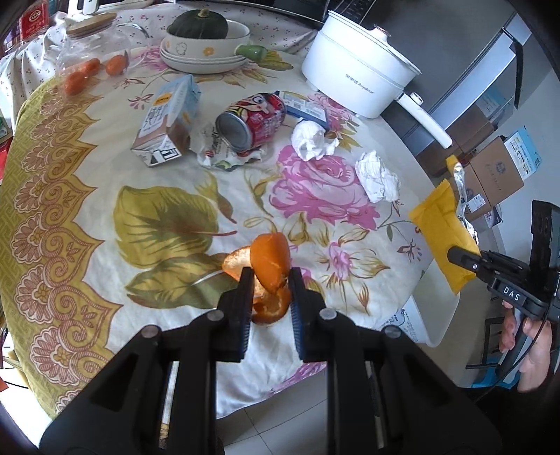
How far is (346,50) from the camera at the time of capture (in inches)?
10.89

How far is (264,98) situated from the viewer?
22.8 centimetres

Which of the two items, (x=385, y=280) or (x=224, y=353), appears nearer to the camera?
(x=224, y=353)

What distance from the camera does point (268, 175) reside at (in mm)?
243

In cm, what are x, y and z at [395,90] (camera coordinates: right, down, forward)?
(25.3, -26.2, 32.3)

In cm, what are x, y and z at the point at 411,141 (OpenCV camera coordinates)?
(42.5, -23.7, 51.5)

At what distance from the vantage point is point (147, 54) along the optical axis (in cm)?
27.3

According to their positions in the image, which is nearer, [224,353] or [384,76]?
[224,353]

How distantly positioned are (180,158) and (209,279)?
0.436 feet

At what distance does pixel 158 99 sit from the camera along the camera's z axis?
0.20 metres

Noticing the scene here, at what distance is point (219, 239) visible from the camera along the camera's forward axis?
0.19 meters

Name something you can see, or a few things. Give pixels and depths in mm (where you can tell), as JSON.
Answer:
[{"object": "red can", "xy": [252, 119], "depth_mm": 204}, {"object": "curled orange peel", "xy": [271, 266]}, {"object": "dark squash", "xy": [198, 26]}, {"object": "milk carton", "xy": [168, 119], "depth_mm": 167}, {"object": "blue box", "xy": [305, 107], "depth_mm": 292}, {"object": "flowered tablecloth", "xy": [158, 217], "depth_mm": 179}]

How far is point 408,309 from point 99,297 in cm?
45.2

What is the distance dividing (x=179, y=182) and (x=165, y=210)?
35 millimetres

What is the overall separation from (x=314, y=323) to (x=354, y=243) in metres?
0.19

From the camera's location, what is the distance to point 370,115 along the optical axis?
15.30 inches

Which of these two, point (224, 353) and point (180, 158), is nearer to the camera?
point (224, 353)

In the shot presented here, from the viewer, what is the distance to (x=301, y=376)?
0.567 ft
